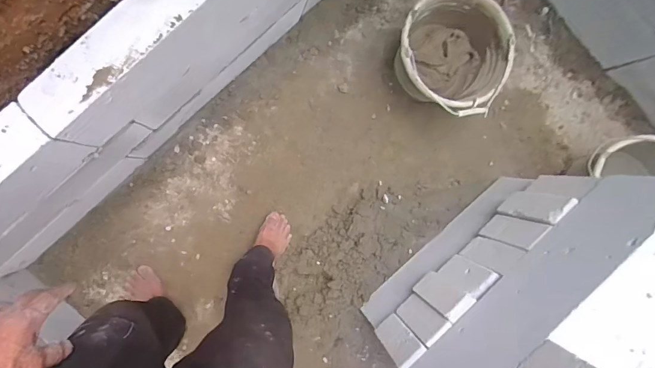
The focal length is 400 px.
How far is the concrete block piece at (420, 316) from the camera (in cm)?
96.2
